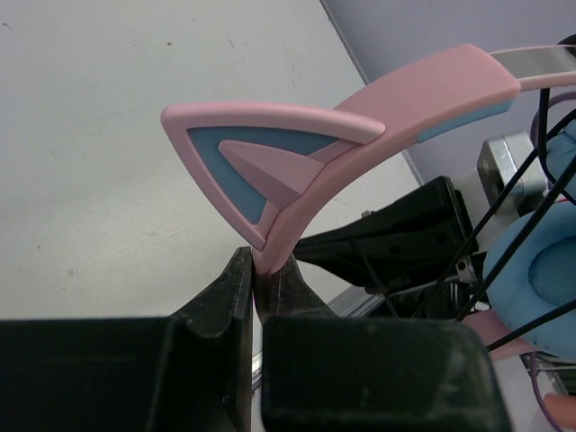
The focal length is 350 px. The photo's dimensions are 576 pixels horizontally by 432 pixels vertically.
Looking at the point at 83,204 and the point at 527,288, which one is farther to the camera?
the point at 83,204

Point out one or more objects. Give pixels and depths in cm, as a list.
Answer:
- cat ear [243,162]: 9.8 cm
- headband [377,108]: 9.1 cm

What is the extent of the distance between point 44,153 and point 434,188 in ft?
1.441

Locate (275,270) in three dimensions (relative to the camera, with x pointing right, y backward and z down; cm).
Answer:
(-0.2, -11.8, 1.7)

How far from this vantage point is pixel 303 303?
0.288ft

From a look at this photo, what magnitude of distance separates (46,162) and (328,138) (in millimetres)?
450

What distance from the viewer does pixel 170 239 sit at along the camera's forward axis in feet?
1.550

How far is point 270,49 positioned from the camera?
656 mm

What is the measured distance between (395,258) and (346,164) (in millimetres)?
188

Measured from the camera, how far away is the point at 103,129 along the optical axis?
1.539 feet

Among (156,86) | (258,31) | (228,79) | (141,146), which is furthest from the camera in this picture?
(258,31)

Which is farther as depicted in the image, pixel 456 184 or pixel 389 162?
pixel 389 162

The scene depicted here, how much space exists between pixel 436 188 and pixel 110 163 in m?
0.400

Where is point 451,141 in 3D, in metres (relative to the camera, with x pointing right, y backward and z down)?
(0.355, -0.732, -0.162)

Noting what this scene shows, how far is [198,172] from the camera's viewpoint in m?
0.100

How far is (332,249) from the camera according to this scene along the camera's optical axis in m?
0.273

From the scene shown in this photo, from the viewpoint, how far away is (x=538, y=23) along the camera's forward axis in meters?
0.565

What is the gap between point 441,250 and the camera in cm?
24.4
